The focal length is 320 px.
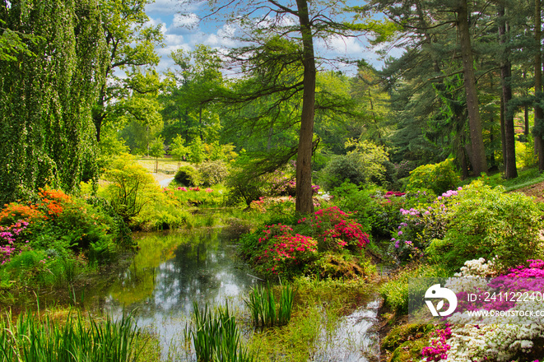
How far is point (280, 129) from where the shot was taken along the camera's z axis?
950 cm

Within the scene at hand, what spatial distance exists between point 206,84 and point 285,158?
2882 mm

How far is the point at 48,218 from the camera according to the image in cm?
679

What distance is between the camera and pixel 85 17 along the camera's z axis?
911 centimetres

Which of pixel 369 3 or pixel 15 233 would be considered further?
pixel 369 3

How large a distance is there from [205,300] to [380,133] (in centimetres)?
2072

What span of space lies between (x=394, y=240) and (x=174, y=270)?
4.77m

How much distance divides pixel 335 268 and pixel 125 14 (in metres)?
18.1

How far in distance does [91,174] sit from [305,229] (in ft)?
21.4

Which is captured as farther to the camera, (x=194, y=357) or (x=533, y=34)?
(x=533, y=34)

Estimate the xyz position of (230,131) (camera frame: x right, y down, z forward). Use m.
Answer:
(-1.13, -1.37, 8.94)

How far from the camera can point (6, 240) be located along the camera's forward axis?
6.20 metres

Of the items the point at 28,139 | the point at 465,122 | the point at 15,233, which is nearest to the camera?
the point at 15,233

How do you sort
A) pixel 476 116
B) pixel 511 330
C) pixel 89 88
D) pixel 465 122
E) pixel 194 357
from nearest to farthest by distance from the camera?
pixel 511 330 → pixel 194 357 → pixel 89 88 → pixel 476 116 → pixel 465 122

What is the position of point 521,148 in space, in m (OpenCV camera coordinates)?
(14.20, -1.85, 18.16)

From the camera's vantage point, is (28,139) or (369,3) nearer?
(28,139)

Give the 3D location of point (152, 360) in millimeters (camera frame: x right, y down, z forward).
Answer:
(-1163, 1756, 3192)

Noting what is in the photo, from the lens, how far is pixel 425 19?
16963 millimetres

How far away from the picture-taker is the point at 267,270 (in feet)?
20.3

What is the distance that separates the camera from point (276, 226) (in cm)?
724

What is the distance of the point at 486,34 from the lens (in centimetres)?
1698

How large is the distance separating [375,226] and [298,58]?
516cm

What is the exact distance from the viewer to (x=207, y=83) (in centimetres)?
797
